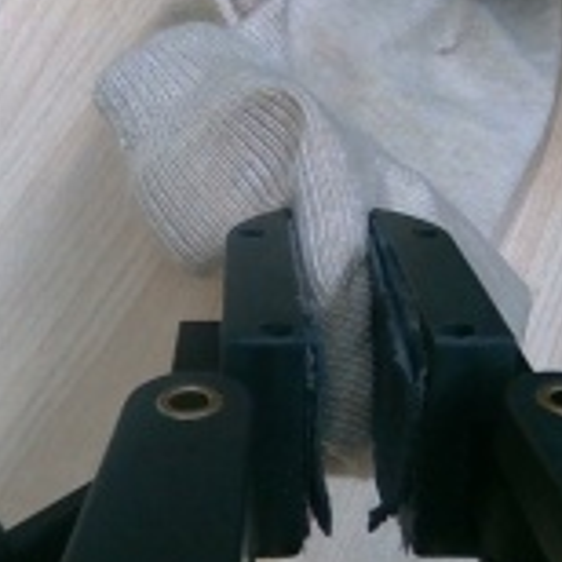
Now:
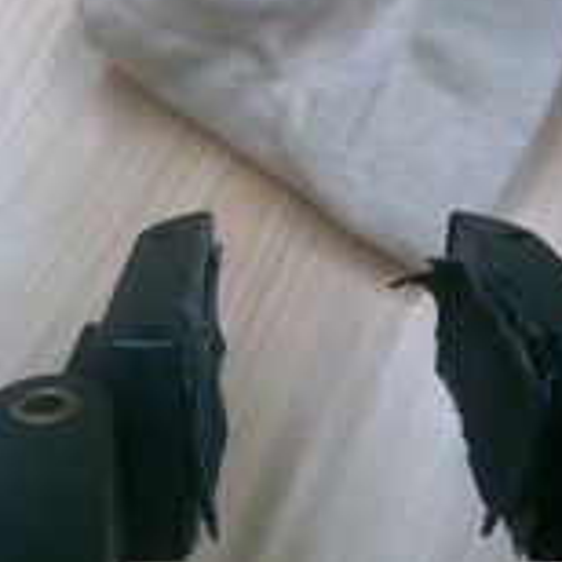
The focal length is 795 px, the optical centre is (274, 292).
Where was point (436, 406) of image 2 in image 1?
hidden
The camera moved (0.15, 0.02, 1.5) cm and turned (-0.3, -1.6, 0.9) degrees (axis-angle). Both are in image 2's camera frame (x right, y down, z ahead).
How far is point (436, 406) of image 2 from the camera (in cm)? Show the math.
Same point in image 1: hidden, so can't triangulate
Estimated depth ~ 15.3 cm
